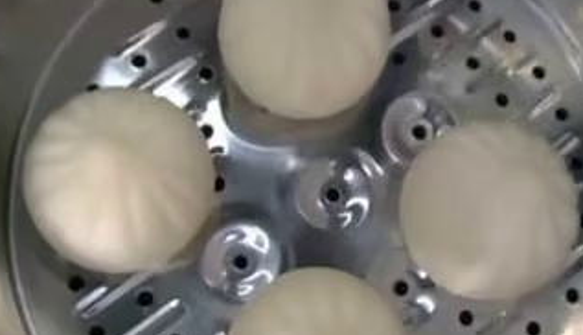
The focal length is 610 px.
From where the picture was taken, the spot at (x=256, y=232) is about 27.2 centimetres away.
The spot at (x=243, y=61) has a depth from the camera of 26.3 centimetres.
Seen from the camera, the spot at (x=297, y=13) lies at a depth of 25.9 centimetres.
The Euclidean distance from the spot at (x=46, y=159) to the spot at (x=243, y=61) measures 8.8 centimetres.
